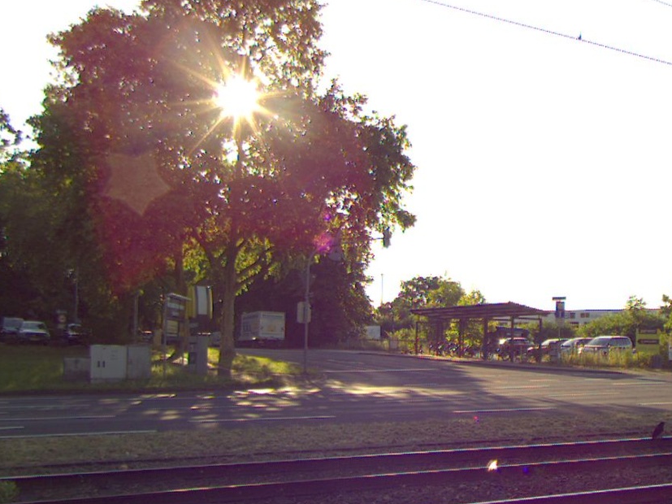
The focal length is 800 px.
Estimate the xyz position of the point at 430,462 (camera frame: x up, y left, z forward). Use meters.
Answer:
(-2.56, -1.20, 9.88)

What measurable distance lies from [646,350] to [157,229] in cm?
2636

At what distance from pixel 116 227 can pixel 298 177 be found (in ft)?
27.2

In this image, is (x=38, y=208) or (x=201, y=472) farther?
(x=38, y=208)

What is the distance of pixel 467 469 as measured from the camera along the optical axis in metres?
8.95

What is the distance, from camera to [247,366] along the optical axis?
3464cm

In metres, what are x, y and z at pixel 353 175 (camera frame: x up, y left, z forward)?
(3.35, -0.86, 37.53)

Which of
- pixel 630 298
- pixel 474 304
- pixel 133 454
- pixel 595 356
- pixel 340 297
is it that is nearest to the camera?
pixel 133 454

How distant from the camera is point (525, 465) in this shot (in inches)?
364

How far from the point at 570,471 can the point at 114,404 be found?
12.4 metres

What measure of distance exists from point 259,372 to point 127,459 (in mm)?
19932

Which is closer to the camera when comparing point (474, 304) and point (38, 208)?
point (38, 208)

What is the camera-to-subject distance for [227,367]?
1318 inches

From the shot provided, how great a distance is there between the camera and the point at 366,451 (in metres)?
10.1

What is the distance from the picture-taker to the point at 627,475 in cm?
849

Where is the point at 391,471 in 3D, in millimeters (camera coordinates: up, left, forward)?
(-2282, -602, 8520)

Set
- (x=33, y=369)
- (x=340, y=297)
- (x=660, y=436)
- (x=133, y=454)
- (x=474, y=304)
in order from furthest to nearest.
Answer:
(x=340, y=297)
(x=474, y=304)
(x=33, y=369)
(x=660, y=436)
(x=133, y=454)

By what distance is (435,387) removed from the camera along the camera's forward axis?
2493 centimetres

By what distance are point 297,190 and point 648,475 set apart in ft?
115

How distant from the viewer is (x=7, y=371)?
2717cm

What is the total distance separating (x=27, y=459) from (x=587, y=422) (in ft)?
27.9

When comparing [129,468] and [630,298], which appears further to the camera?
[630,298]

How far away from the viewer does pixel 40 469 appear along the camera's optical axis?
9085 millimetres
